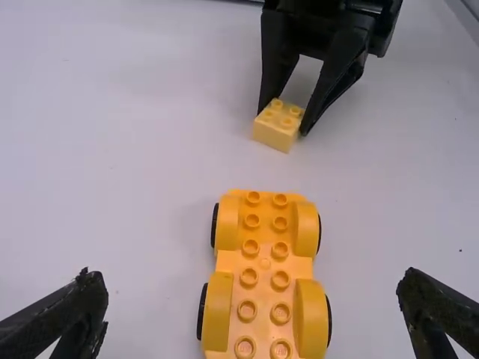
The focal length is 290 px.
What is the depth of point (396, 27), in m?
0.393
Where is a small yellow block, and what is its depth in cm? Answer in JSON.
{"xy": [277, 125], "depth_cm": 22.2}
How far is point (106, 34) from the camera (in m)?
0.326
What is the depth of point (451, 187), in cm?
22.3
